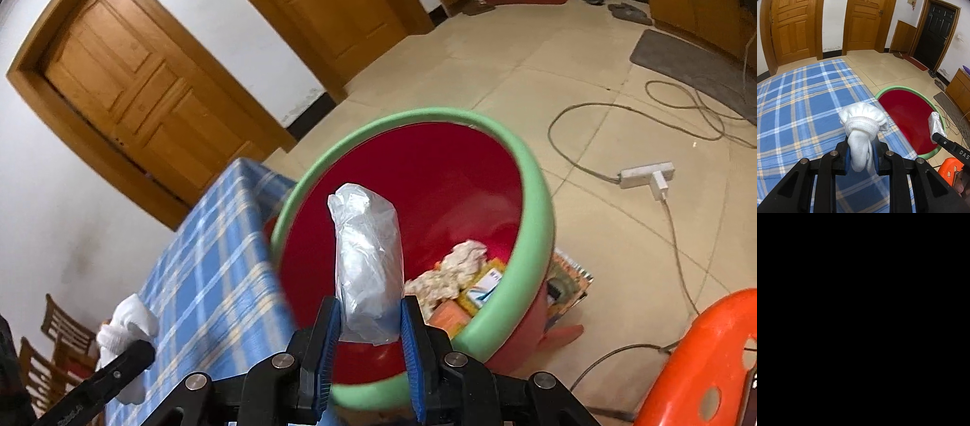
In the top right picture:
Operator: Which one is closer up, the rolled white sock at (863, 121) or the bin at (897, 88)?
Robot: The rolled white sock
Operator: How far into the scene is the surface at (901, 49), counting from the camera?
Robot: 86.2in
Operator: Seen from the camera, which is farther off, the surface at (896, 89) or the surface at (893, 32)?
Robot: The surface at (893, 32)
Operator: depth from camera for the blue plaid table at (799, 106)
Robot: 7.8in
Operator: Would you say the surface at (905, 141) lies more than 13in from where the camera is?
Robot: No
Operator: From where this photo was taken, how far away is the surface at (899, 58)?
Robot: 80.2in
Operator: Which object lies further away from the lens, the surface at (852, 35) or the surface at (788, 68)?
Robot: The surface at (852, 35)
